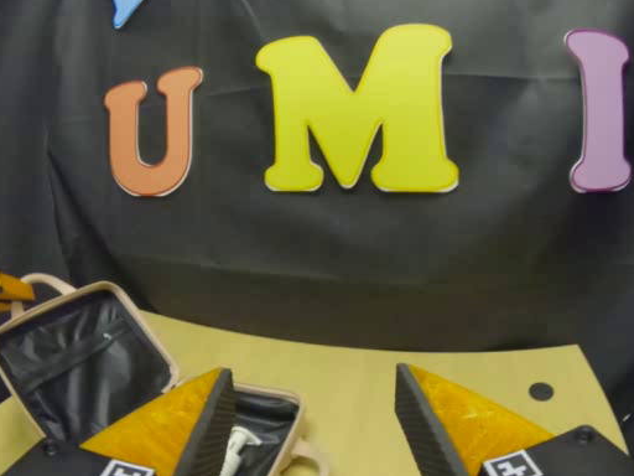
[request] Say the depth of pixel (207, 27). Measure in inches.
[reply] 29.3in
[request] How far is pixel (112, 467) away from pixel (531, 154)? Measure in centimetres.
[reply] 73.9cm
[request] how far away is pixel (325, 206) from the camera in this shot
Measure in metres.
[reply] 0.784m
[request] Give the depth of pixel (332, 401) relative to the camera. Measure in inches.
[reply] 26.5in
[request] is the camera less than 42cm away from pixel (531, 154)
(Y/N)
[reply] N
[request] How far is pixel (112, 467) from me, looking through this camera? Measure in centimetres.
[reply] 6.9cm
